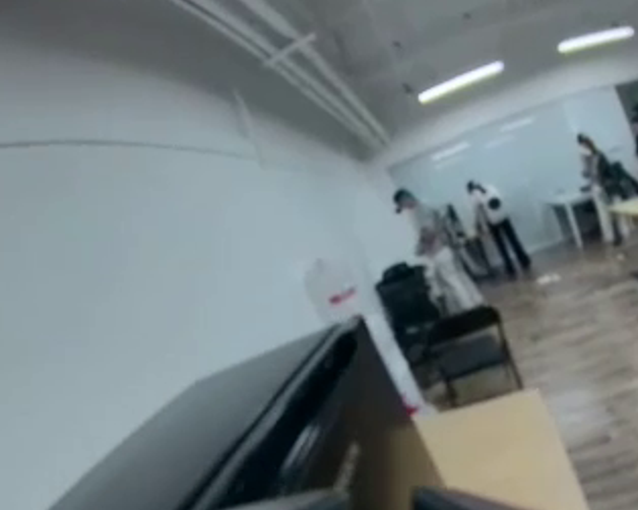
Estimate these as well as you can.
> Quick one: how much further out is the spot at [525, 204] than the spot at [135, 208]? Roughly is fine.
about 3.1 meters
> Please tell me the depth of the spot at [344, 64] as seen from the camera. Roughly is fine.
about 3.8 meters
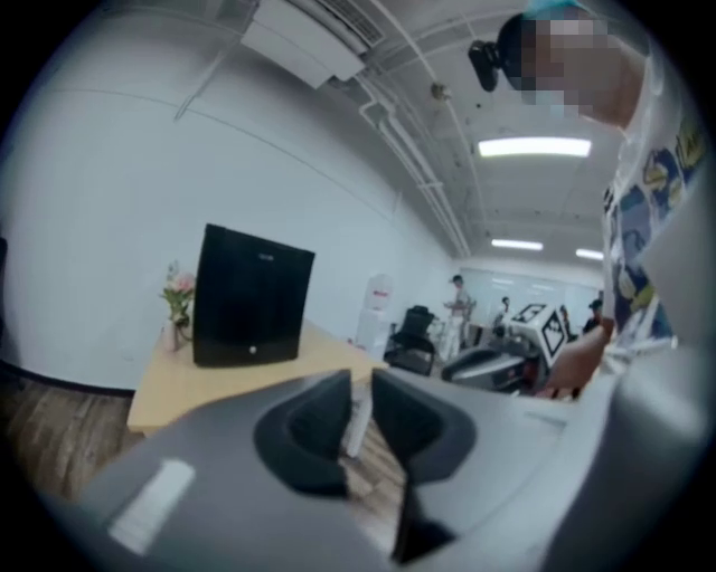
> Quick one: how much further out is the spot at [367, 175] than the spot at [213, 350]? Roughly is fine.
about 1.4 meters
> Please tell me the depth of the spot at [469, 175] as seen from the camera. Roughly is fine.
about 2.6 meters
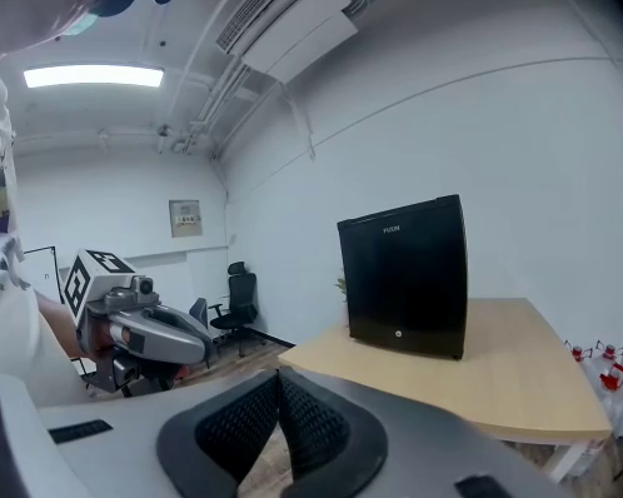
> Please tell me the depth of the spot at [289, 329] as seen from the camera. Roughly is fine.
about 2.1 meters
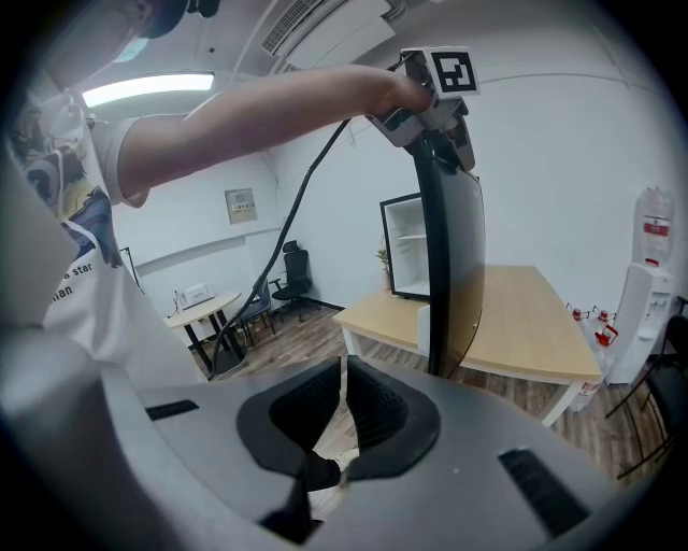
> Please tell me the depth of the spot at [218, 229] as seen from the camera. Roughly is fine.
about 2.0 meters
